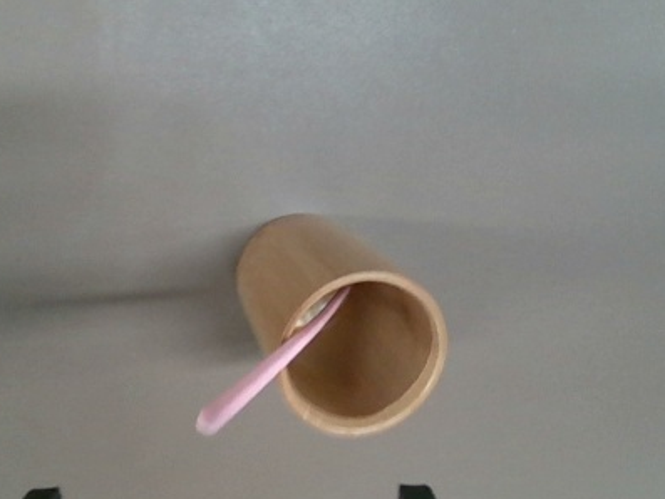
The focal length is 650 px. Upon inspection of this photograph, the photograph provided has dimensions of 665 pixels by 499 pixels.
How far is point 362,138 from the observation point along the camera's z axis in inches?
15.50

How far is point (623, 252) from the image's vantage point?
47.0 cm

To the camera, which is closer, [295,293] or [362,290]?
[295,293]

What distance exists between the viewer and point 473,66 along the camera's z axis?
0.401m

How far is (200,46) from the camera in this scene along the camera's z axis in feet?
1.159

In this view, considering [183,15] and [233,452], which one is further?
[233,452]

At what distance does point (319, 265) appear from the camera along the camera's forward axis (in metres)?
0.303

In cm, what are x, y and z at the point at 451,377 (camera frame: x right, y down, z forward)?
(8.2, 9.0, 46.1)

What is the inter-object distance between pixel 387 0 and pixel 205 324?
0.219 metres

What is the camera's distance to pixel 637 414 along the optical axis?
20.36 inches

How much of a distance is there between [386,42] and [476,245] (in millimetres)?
144

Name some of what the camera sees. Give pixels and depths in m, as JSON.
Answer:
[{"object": "pale pink chopstick", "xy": [263, 377], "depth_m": 0.238}, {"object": "orange-brown holder", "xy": [357, 349], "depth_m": 0.362}]

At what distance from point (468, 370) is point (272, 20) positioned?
268mm

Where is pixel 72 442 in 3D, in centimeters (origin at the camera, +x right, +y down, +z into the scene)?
(-16.6, 12.4, 39.6)

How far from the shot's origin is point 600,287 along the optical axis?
1.551ft

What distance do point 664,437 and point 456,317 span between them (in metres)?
0.223

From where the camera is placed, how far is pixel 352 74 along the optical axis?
1.251 ft

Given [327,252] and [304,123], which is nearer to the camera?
[327,252]
